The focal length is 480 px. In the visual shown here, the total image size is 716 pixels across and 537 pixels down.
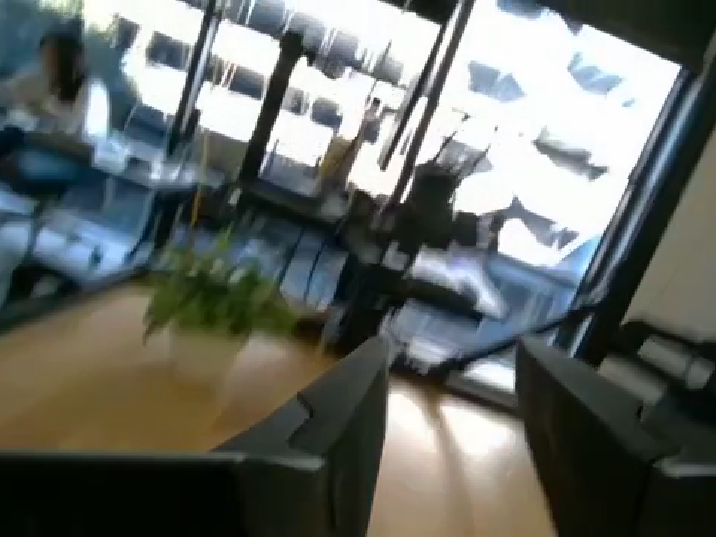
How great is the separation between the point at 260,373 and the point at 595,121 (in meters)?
3.048

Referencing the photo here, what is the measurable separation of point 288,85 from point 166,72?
2.388 meters

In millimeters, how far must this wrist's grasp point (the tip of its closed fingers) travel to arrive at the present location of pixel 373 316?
682

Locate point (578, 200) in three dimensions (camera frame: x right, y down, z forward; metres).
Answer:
(1.462, -0.450, 3.094)

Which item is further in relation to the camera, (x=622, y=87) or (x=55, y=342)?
(x=622, y=87)

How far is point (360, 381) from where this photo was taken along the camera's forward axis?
0.273 feet

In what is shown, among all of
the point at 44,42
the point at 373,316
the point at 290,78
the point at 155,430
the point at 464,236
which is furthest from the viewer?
the point at 44,42

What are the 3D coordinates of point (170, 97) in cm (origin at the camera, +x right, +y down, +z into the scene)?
(-124.4, -114.2, 333.3)

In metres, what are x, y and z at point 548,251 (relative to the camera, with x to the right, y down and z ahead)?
(1.295, -0.116, 3.186)

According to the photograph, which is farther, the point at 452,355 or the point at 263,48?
the point at 263,48

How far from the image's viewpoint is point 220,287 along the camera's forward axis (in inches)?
21.30

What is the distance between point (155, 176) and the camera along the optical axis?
2.162m

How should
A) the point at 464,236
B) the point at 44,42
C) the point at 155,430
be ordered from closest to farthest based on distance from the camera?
the point at 155,430
the point at 464,236
the point at 44,42

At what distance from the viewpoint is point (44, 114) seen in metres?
2.635

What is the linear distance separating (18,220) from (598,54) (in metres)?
3.800

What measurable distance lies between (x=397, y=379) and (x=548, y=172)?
269.9cm

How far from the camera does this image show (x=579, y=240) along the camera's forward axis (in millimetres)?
3153

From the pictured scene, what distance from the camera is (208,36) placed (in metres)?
3.206

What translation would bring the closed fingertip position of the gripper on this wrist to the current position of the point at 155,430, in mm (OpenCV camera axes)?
(-209, 133, 360)

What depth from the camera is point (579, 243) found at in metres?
3.156

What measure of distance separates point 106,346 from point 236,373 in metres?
0.151

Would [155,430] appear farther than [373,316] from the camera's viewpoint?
No

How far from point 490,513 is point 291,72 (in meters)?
1.153

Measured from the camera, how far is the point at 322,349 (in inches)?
31.22

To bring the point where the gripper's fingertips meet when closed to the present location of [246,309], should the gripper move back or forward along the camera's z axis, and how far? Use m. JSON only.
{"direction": "forward", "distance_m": 0.435}

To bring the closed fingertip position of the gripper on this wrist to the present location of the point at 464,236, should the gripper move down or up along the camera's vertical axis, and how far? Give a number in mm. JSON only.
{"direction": "up", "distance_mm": 61}

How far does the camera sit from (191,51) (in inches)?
128.13
